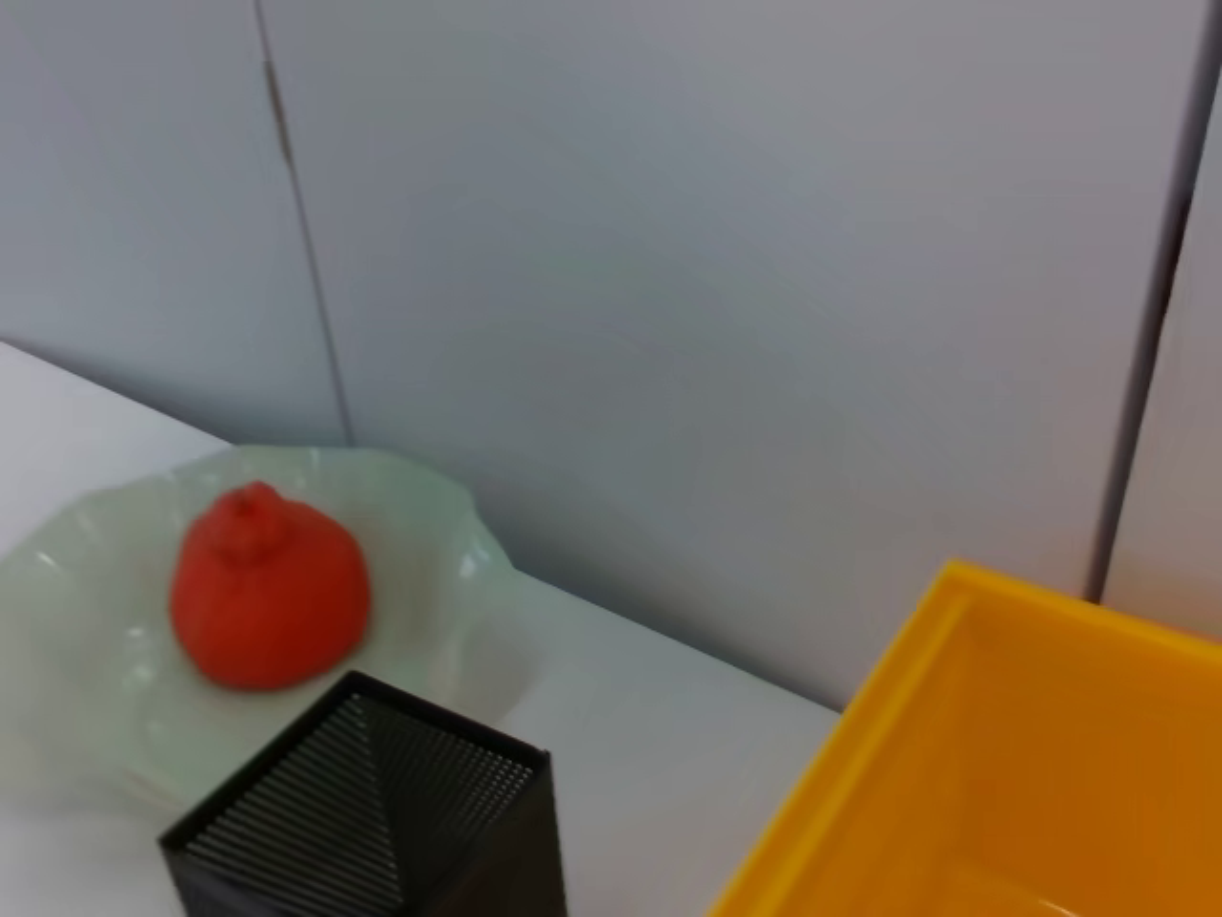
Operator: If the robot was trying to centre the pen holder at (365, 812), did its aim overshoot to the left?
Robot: no
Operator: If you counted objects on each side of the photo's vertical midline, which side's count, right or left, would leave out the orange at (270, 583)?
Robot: right
